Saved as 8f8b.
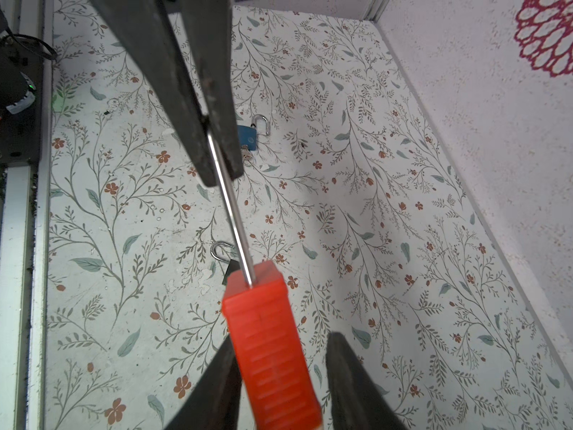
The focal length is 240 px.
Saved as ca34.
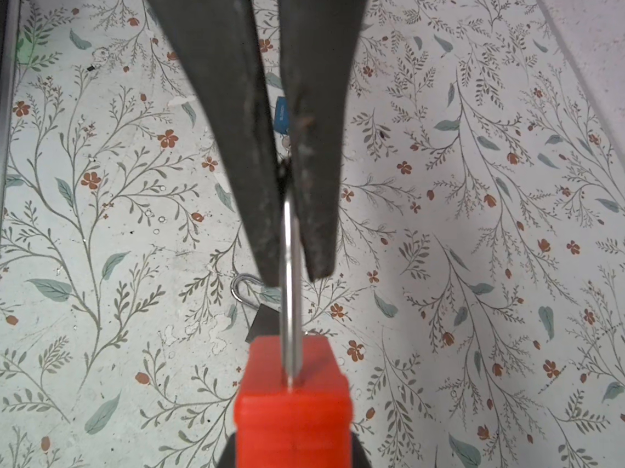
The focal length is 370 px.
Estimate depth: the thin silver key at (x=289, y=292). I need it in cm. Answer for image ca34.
7.0 cm

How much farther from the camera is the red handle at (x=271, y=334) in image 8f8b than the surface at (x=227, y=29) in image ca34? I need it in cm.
2.1 cm

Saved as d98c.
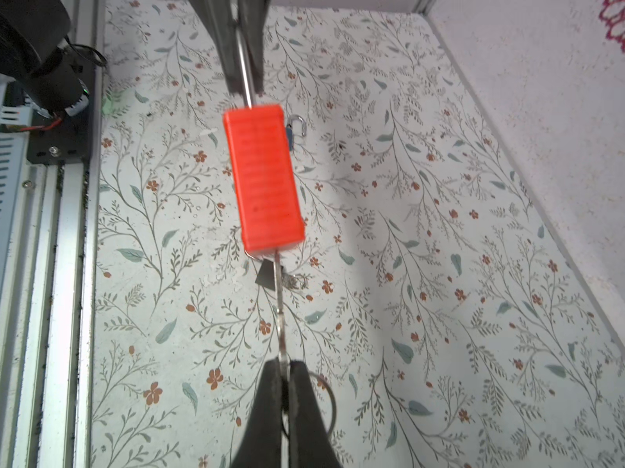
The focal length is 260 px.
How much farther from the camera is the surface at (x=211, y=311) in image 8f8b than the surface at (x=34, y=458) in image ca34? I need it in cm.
6.5 cm

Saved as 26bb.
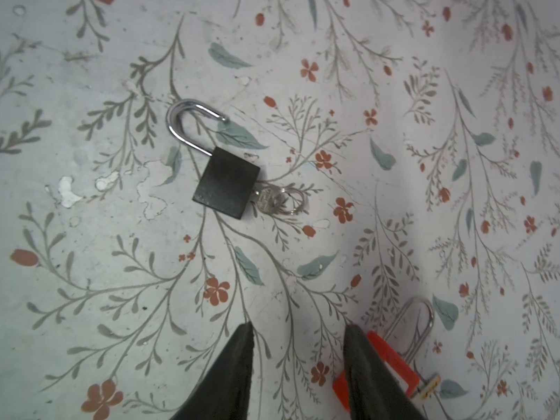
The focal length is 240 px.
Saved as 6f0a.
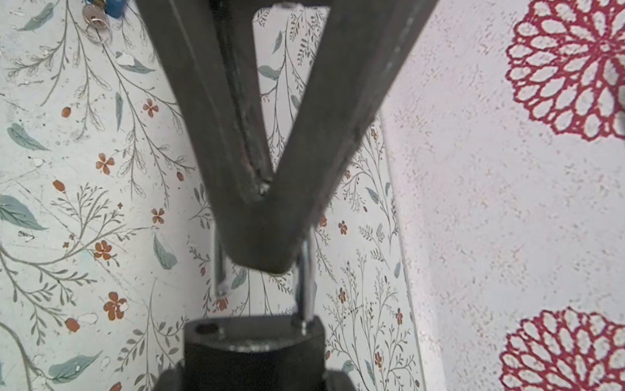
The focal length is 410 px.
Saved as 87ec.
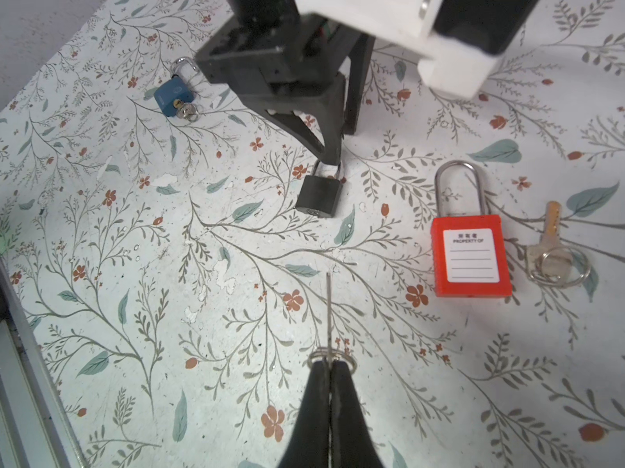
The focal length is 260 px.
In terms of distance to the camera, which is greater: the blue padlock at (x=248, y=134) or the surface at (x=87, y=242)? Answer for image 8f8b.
the blue padlock at (x=248, y=134)

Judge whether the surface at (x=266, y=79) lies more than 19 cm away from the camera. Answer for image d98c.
yes

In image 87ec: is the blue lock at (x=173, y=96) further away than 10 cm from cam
yes

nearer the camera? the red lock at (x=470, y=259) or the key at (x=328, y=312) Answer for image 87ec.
the red lock

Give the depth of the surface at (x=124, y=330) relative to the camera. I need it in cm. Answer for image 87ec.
24.2 cm

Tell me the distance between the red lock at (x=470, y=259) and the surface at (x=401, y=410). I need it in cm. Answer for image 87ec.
9.4 cm

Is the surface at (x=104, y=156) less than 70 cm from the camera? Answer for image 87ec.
yes

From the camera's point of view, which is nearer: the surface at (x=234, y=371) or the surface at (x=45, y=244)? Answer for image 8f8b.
the surface at (x=234, y=371)

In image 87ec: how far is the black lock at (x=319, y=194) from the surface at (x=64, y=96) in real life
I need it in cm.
45.0 cm

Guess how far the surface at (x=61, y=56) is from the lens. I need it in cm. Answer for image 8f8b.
36.5 cm

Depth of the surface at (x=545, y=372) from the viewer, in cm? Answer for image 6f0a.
55.6 cm

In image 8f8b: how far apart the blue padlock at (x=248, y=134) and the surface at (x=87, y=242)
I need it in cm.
25.6 cm

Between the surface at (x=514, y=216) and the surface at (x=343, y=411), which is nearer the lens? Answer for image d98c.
the surface at (x=343, y=411)

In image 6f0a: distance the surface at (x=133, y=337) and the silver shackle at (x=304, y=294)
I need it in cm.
22.9 cm

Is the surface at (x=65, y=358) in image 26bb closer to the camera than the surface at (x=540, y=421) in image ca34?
yes

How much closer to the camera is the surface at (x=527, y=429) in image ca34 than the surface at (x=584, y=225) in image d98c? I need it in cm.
17.0 cm

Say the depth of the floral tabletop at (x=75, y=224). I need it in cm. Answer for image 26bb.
13.1 cm

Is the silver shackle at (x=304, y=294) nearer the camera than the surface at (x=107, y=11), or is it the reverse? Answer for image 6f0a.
the silver shackle at (x=304, y=294)

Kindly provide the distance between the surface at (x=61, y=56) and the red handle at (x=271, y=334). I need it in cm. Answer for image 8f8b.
52.3 cm

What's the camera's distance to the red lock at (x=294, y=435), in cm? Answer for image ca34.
6.2 cm

